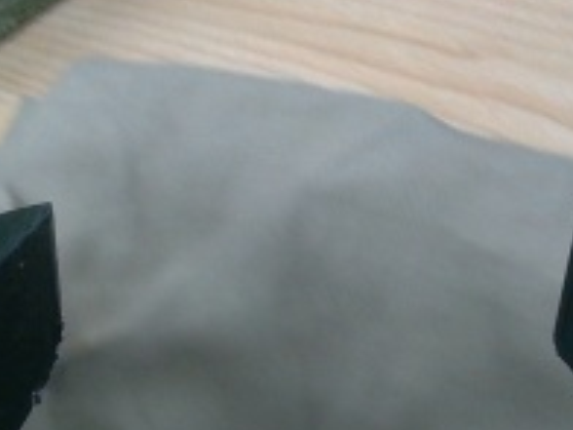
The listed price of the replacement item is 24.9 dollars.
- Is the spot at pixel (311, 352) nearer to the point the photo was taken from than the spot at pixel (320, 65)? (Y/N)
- Y
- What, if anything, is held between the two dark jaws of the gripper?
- Nothing; the jaws are apart
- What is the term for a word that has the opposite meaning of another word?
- An antonym
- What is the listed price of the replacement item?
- The listed price of the replacement item is 24.9 dollars.
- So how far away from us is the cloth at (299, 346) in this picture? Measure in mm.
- 150 millimeters
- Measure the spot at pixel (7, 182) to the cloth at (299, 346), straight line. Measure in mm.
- 97 millimeters
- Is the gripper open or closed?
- Open
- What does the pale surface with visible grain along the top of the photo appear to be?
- It appears to be a wooden surface, such as a tabletop.
